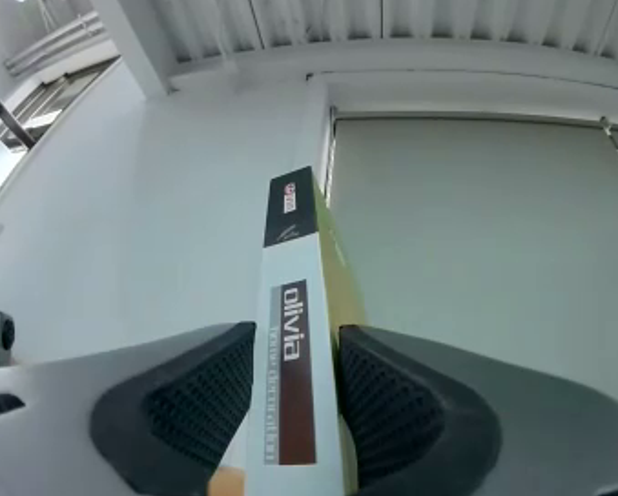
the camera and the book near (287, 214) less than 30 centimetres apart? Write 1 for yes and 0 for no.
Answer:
1
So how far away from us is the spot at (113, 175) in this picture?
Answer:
approx. 122.7 centimetres
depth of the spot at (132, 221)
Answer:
approx. 106.1 centimetres
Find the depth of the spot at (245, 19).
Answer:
approx. 122.8 centimetres
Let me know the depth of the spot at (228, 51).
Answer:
approx. 139.5 centimetres
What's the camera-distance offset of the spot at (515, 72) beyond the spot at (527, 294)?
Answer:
approx. 23.0 centimetres
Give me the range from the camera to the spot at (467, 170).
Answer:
approx. 116.0 centimetres
